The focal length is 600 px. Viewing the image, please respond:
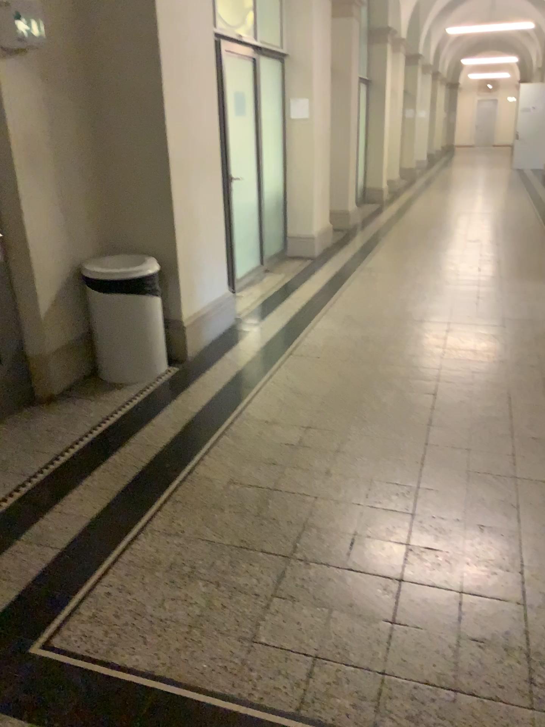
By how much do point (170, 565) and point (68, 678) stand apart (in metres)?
0.53

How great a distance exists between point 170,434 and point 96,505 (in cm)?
66

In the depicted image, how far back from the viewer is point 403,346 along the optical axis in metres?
4.23

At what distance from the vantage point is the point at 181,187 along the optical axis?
3.96 m

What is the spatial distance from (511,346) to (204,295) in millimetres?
2188

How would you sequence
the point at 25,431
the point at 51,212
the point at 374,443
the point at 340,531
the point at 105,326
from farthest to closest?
the point at 105,326, the point at 51,212, the point at 25,431, the point at 374,443, the point at 340,531

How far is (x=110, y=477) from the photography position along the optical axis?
2.76 meters

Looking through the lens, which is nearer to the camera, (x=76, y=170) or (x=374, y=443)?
(x=374, y=443)

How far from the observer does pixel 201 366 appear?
4008mm

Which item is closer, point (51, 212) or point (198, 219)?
point (51, 212)

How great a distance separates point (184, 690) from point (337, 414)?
1.81 m

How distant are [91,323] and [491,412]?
7.94 ft

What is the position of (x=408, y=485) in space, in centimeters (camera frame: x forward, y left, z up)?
(264, -60, -57)

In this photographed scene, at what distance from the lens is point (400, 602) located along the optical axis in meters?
2.00

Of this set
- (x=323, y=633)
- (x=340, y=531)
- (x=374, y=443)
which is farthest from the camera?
(x=374, y=443)

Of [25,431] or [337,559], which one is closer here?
[337,559]

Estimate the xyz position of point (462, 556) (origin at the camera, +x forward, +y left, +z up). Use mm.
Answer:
(2199, -698, -733)

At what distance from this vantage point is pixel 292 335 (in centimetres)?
452

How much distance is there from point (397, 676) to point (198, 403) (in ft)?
6.58

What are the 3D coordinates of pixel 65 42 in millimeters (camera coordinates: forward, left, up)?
(3383, 1155, 1754)

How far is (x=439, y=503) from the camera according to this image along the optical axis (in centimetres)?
252

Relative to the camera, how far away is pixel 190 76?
3893mm

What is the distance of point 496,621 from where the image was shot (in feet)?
6.27
